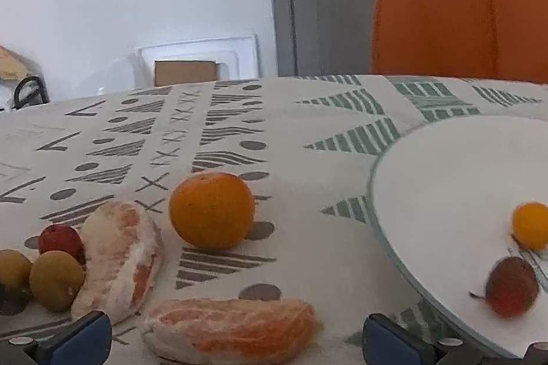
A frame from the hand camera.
the small orange fruit at (210, 207) span across = 4.2 centimeters
nearest pick (the peeled pomelo segment at (194, 331), the white plate at (448, 186)) = the peeled pomelo segment
